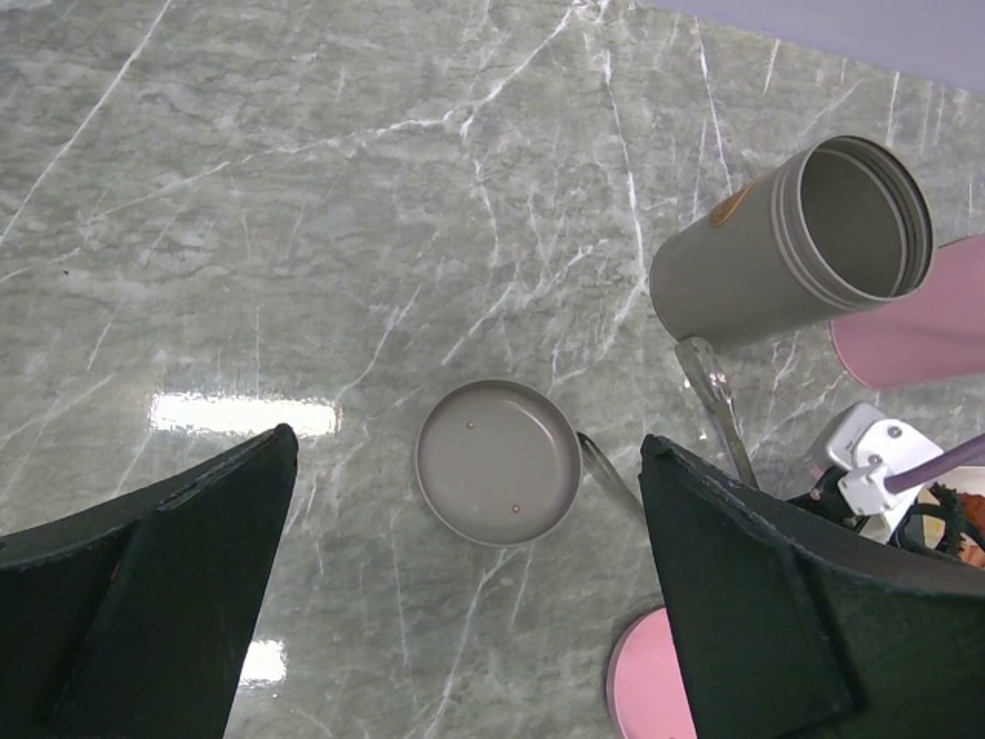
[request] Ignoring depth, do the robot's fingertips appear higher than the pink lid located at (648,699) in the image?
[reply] Yes
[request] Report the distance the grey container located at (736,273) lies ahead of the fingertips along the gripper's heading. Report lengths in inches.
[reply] Approx. 8.6 inches
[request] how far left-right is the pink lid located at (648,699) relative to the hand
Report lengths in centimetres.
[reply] Right: 11.6 centimetres
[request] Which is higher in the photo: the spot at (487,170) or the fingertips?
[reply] The spot at (487,170)
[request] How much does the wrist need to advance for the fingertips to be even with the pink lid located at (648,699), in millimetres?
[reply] Approx. 10 millimetres
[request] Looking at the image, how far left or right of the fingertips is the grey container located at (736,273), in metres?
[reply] Right: 0.163 metres
